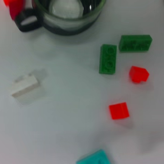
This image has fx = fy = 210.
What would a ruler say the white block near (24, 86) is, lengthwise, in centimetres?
It comes to about 3.2 centimetres.
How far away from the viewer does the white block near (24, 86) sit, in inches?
It's about 8.6 inches away.
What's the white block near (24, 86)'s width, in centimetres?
It measures about 1.6 centimetres.
